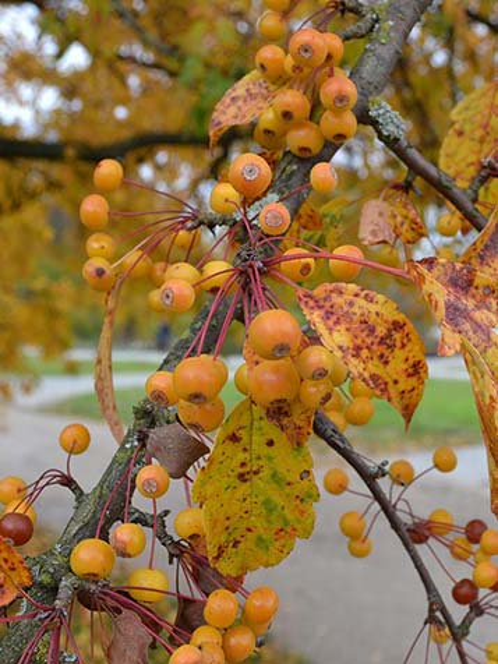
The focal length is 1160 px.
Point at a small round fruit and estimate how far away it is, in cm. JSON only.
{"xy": [274, 334], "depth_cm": 22.9}
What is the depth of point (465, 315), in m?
0.240
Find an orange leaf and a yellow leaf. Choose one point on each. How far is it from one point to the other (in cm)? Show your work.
Orange leaf: pixel (108, 366), depth ≈ 29.7 cm
Yellow leaf: pixel (254, 493), depth ≈ 25.6 cm
Difference in the image plane ≈ 4.6 cm
Depth difference = 29.7 - 25.6 = 4.1 cm
Distance = √(difference in the image plane² + depth difference²) = √(4.6² + 4.1²) = 6.2 cm
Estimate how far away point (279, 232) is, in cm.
26.1
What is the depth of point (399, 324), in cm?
24.2
